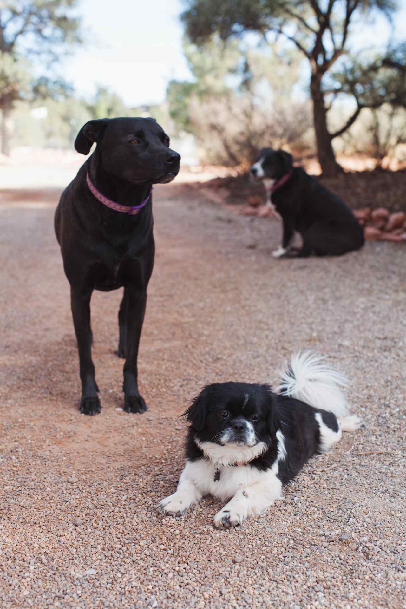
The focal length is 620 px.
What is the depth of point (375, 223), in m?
9.523
